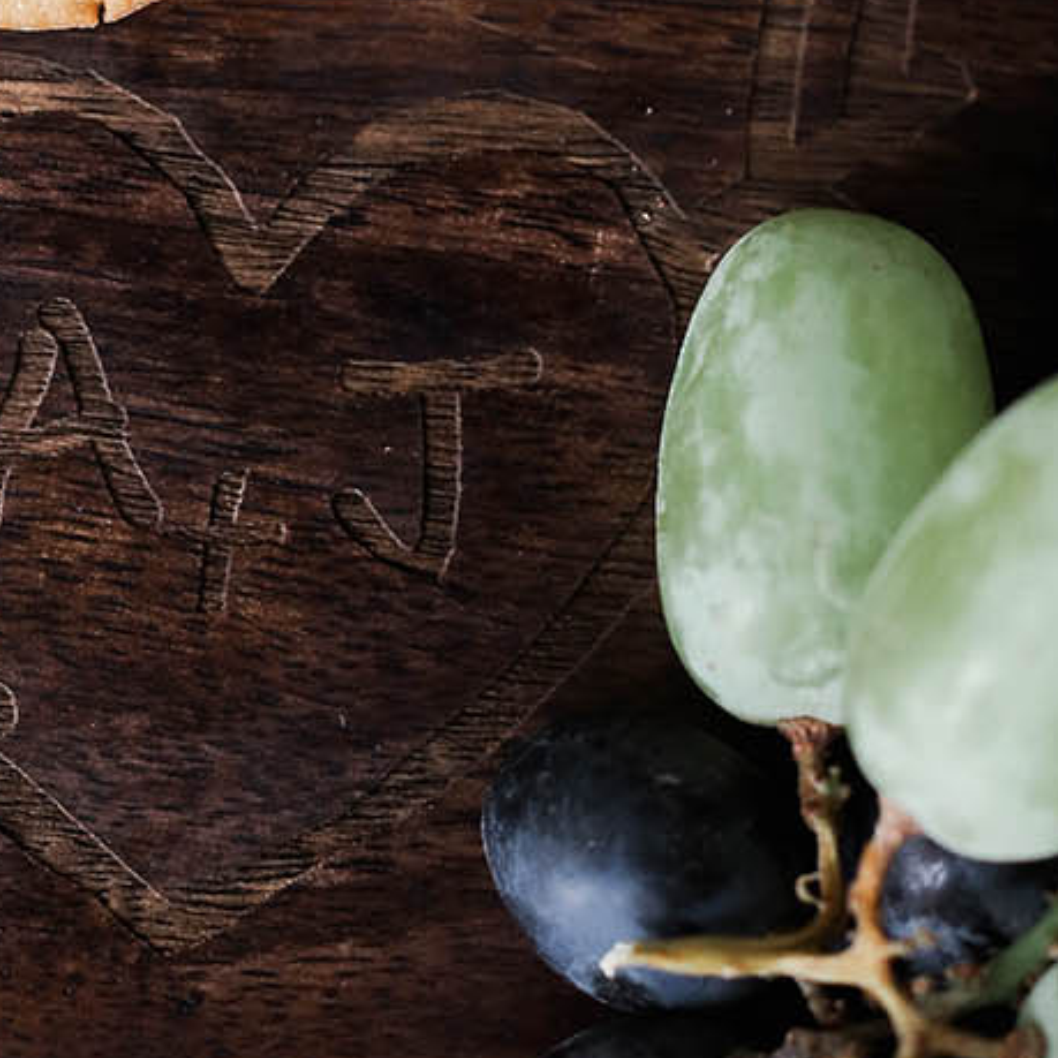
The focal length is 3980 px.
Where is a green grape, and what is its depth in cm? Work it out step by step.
Location: (803, 446)
Endpoints: (729, 708), (874, 217)
Size in the image = sqrt((874 - 729)^2 + (708 - 217)^2) = 512 px
Physical size: about 3.5 cm
Distance from the camera = focal length * physical size / size in the image = 3980 * 3.5 / 512 = 27.2 cm
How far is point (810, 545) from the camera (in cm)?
26.8
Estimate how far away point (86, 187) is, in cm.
30.7
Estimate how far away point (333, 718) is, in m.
0.307
